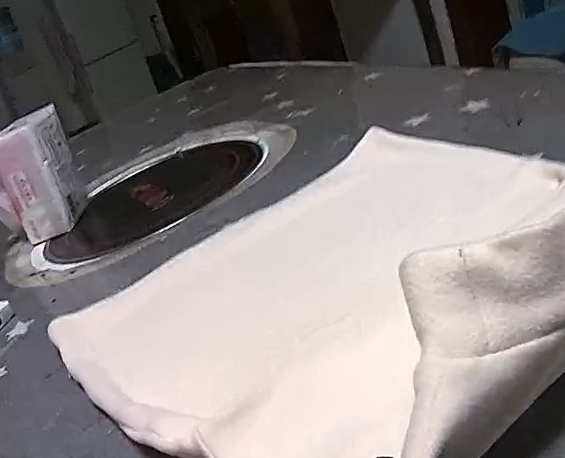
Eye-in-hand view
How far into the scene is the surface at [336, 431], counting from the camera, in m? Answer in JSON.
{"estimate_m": 0.206}

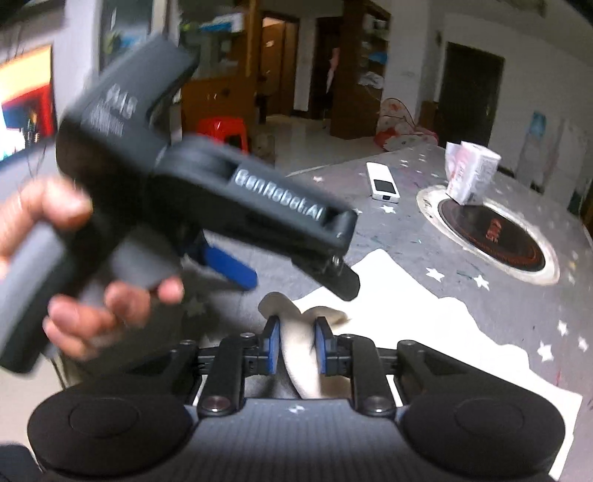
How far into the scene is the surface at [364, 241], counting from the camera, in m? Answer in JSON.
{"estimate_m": 0.322}

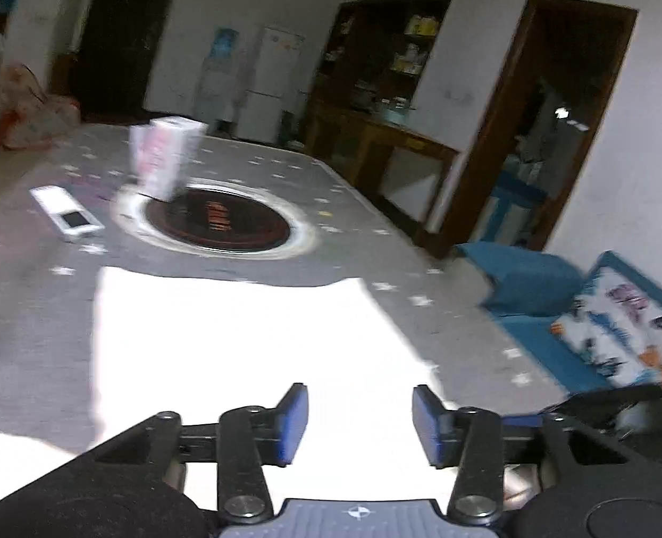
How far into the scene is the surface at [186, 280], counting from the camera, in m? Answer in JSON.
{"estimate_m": 0.405}

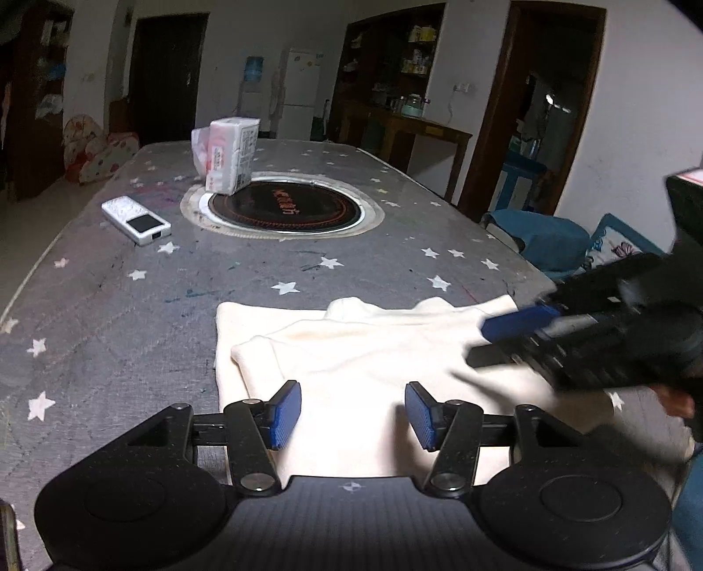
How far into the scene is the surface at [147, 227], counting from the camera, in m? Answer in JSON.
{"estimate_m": 0.316}

